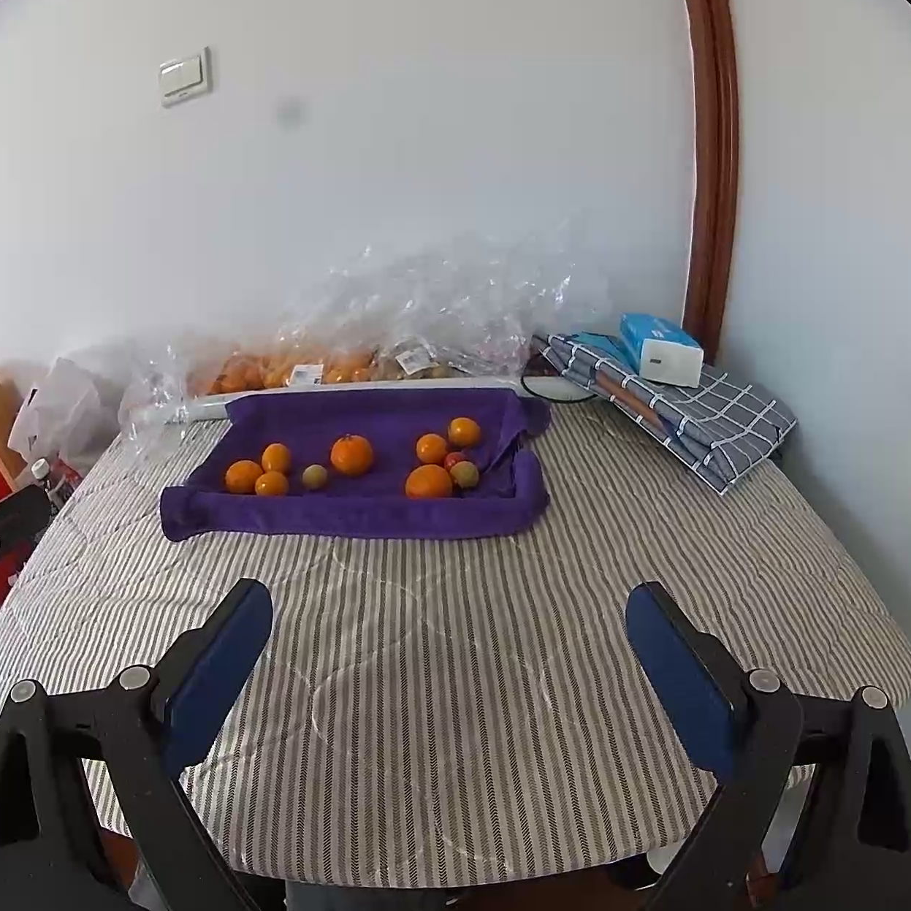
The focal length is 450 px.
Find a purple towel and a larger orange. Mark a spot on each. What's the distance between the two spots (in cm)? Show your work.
Purple towel: pixel (369, 507), depth ≈ 37.2 cm
Larger orange: pixel (430, 480), depth ≈ 39.7 cm
Gap in the image plane ≈ 5.5 cm
Depth gap = 39.7 - 37.2 = 2.5 cm
Total distance = √(gap in the image plane² + depth gap²) = √(5.5² + 2.5²) = 6.0 cm
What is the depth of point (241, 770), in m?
0.21
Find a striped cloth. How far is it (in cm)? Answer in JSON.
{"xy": [446, 714], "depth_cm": 25.2}
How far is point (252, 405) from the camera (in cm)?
53.0
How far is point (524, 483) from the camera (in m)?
0.39
